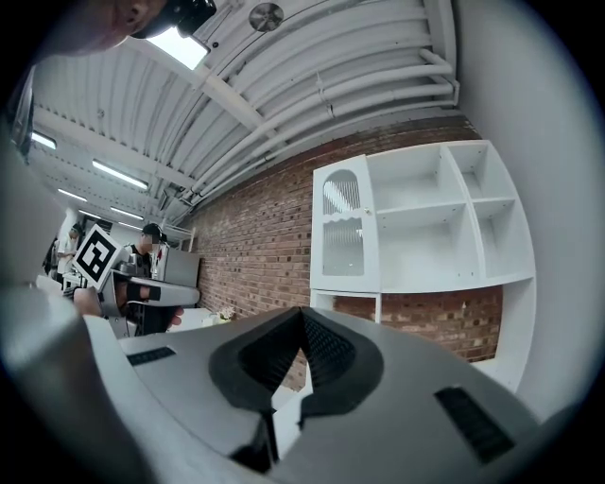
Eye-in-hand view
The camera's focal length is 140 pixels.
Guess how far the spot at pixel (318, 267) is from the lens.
621 millimeters
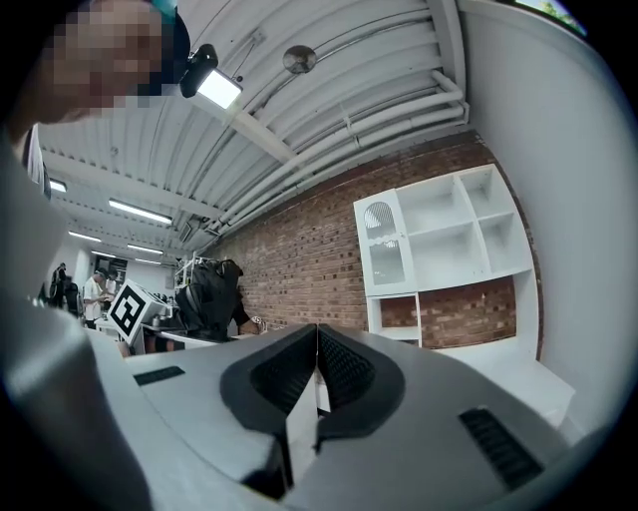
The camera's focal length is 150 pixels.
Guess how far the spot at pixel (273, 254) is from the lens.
1867 millimeters
